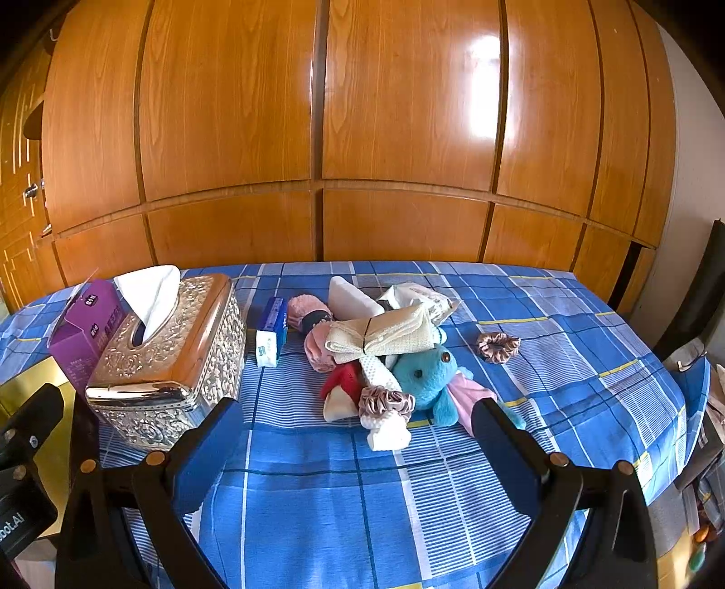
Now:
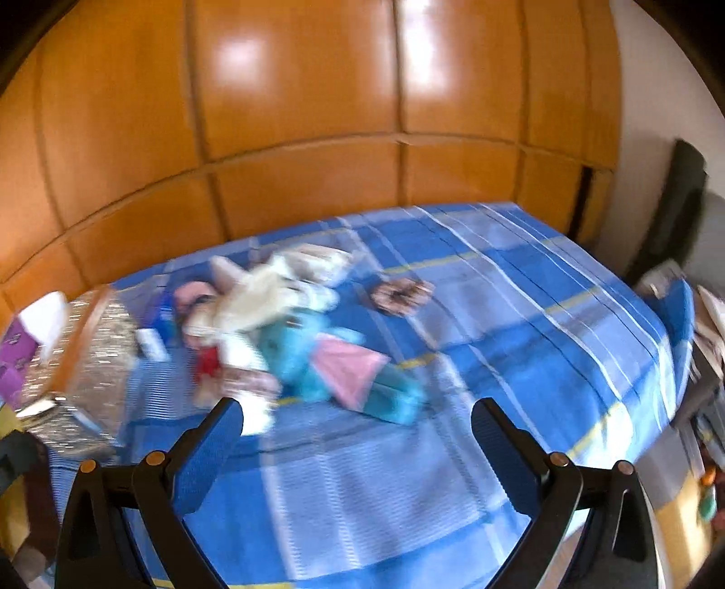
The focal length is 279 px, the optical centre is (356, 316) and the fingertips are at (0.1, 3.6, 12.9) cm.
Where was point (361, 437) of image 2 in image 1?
[479, 459]
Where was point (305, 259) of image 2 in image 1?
[417, 297]
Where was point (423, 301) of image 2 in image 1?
[515, 353]
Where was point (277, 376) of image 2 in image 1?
[415, 400]
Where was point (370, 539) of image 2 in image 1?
[484, 542]
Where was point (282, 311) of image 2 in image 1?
[431, 345]
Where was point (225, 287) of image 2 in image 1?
[345, 308]
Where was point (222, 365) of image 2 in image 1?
[369, 385]
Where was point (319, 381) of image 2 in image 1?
[452, 408]
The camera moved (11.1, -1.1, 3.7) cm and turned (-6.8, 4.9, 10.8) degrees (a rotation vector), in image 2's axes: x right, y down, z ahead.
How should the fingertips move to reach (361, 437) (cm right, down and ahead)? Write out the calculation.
In image 1: (479, 459)
Lens distortion: too large to triangulate
Estimated depth ≈ 20.6 cm
Right of the camera ≈ 0.4 cm
Down from the camera ≈ 9.5 cm
Offset = (right, down, depth) − fingertips = (0.4, 9.5, 20.6) − (0.1, 3.6, 12.9) = (0.3, 5.9, 7.7) cm
Between the fingers? no
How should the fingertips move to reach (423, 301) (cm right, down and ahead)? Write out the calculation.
In image 1: (515, 353)
Lens distortion: too large to triangulate
Estimated depth ≈ 31.3 cm
Right of the camera ≈ 7.7 cm
Down from the camera ≈ -1.7 cm
Offset = (right, down, depth) − fingertips = (7.7, -1.7, 31.3) − (0.1, 3.6, 12.9) = (7.6, -5.3, 18.4) cm
Between the fingers? no
